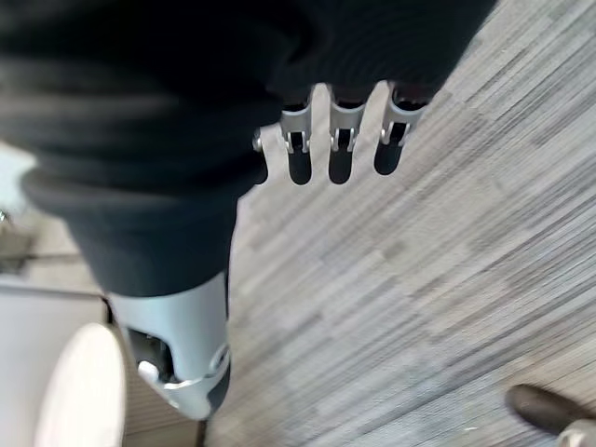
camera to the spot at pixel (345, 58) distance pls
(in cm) About 6.1 centimetres from the camera.
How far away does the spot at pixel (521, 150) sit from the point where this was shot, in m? Close to 0.558 metres.
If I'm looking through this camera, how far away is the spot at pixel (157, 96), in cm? Around 4.4 centimetres.
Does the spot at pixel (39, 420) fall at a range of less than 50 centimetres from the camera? no
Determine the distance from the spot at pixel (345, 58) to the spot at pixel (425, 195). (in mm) They're about 658 millimetres apart.
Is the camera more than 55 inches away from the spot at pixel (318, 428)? no
